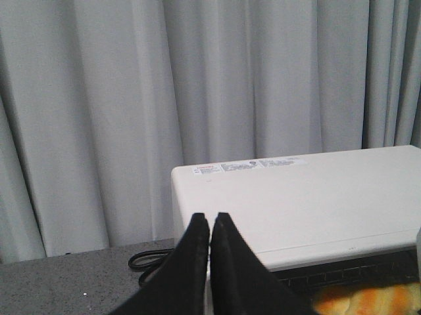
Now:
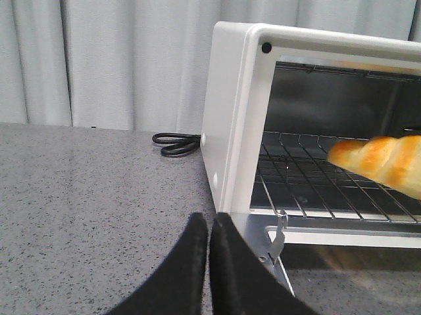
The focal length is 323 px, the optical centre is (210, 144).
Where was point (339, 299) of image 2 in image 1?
out of view
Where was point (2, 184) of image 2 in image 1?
out of view
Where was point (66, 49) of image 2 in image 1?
[29, 188]
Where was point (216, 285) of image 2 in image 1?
on the gripper
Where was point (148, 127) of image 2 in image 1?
[124, 240]
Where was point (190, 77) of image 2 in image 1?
[159, 189]
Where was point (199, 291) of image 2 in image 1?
on the gripper
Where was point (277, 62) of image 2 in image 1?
hidden
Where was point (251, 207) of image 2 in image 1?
out of view
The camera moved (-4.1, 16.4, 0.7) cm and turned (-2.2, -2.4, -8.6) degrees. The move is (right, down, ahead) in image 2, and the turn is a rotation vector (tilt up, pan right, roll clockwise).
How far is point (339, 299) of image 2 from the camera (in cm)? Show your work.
Match in image 1: out of view, so can't triangulate
Estimated depth ≈ 26.5 cm
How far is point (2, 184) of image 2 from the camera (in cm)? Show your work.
Match in image 1: out of view, so can't triangulate
Estimated depth ≈ 38.1 cm
